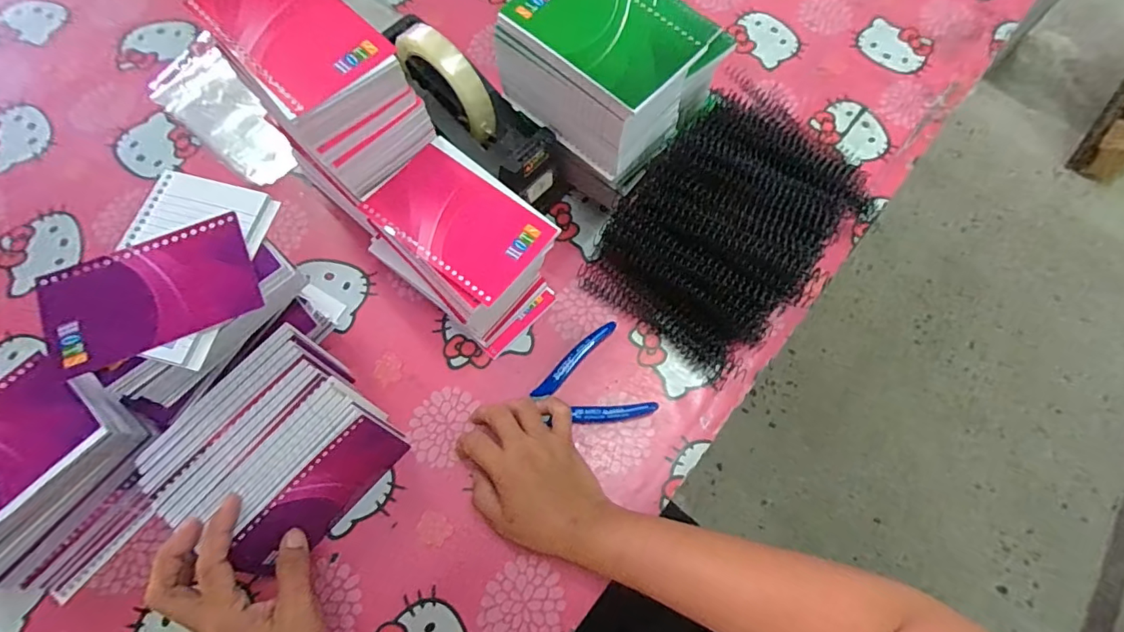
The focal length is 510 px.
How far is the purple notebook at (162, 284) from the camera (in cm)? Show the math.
Edges: (43, 332), (252, 260)
Actual span ≈ 15.0 cm
Apparent span = sqrt((252 - 43)^2 + (332 - 260)^2) = 221 px
Distance from the camera = focal length * actual span / apparent span = 510 * 15.0 / 221 = 34.6 cm
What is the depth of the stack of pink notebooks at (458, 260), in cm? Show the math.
Edges: (406, 163), (541, 315)
Actual span ≈ 17.3 cm
Apparent span = sqrt((541 - 406)^2 + (315 - 163)^2) = 203 px
Distance from the camera = focal length * actual span / apparent span = 510 * 17.3 / 203 = 43.5 cm
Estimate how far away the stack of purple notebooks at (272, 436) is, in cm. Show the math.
Edges: (166, 523), (336, 359)
Actual span ≈ 17.9 cm
Apparent span = sqrt((336 - 166)^2 + (523 - 359)^2) = 236 px
Distance from the camera = focal length * actual span / apparent span = 510 * 17.9 / 236 = 38.7 cm
